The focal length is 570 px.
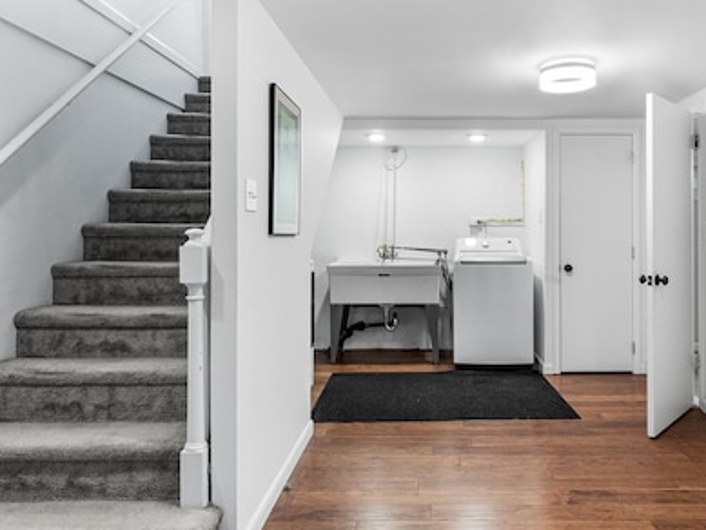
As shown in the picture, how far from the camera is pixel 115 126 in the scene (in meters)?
3.37

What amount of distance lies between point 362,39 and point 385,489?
2.06m

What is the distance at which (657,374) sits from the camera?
2.98 meters

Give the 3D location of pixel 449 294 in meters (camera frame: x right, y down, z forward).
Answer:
(0.90, 0.27, 5.18)

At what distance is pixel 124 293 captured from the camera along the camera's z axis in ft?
9.39

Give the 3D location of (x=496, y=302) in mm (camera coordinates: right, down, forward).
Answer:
(1197, 304, 4597)

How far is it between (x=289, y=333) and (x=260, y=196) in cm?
84

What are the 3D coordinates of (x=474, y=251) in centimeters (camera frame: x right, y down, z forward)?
(107, -12, 482)

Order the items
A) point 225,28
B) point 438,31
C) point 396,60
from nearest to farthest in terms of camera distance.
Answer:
point 225,28 < point 438,31 < point 396,60

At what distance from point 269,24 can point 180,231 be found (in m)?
1.19

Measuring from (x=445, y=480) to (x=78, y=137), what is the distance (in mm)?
2462

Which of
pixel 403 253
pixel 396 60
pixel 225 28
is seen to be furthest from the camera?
pixel 403 253

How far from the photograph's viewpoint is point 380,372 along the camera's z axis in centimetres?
467

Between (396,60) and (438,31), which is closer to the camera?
(438,31)

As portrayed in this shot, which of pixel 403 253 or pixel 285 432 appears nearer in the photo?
pixel 285 432

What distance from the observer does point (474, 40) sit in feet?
8.35

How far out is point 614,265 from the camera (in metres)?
4.36

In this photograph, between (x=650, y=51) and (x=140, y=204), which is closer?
(x=650, y=51)

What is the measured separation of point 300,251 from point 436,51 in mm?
1241

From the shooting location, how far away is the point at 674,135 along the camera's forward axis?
10.2ft

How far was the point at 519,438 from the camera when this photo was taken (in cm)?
314

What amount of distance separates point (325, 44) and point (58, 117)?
131 cm

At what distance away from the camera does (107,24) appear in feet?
10.6
